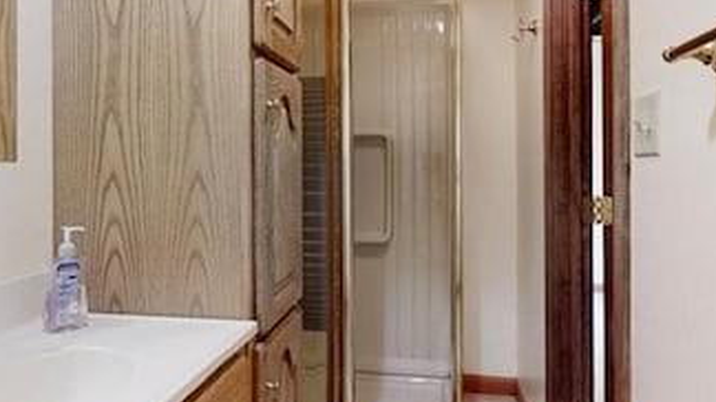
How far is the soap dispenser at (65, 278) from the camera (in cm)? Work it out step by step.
Edges: (65, 225), (65, 331)
Physical span ≈ 22.1 cm
Span in pixels = 331 − 225 = 106 px
Focal length ≈ 590 px
Depth = focal length × physical span / span in pixels = 590 × 22.1 / 106 = 123.0 cm
